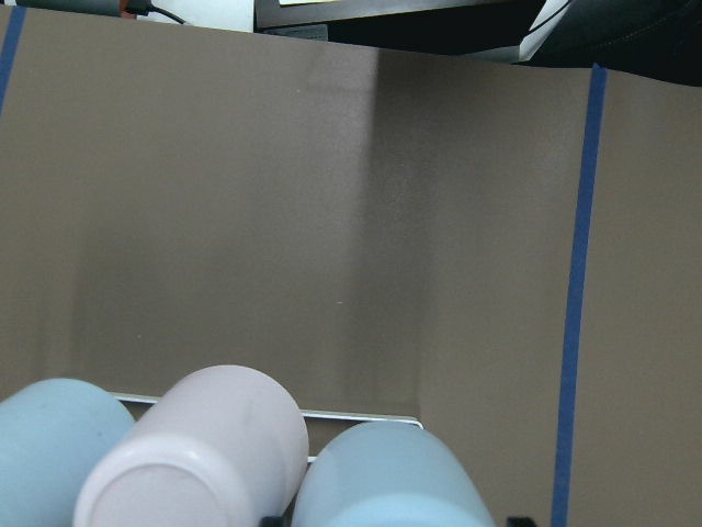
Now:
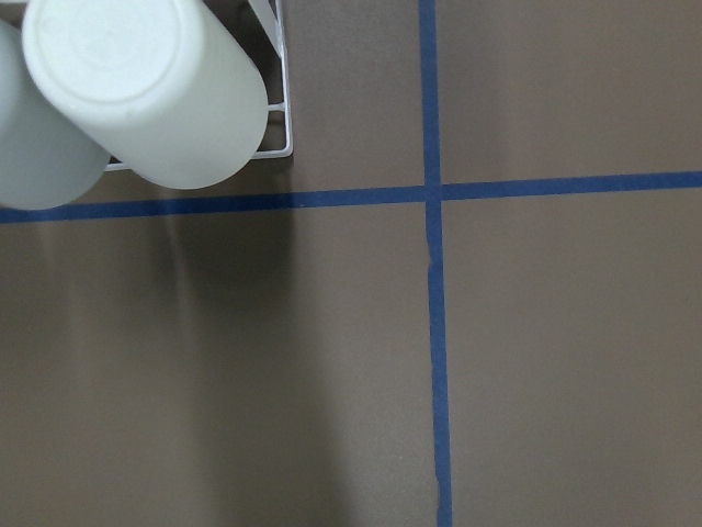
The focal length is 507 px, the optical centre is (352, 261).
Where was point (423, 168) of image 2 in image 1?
out of view
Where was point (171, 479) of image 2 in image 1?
out of view
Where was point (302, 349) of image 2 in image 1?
out of view
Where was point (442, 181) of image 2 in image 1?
out of view
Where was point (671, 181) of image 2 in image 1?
out of view
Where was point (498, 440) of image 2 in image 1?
out of view
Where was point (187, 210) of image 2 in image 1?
out of view
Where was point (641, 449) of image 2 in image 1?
out of view
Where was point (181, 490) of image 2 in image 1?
out of view
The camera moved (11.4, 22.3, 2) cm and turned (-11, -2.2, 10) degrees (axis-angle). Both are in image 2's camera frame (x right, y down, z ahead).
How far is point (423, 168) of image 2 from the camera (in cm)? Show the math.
In image 1: out of view, so can't triangulate
Estimated depth ≈ 31.5 cm
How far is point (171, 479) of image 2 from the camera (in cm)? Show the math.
In image 1: out of view, so can't triangulate
Estimated depth ≈ 33.3 cm
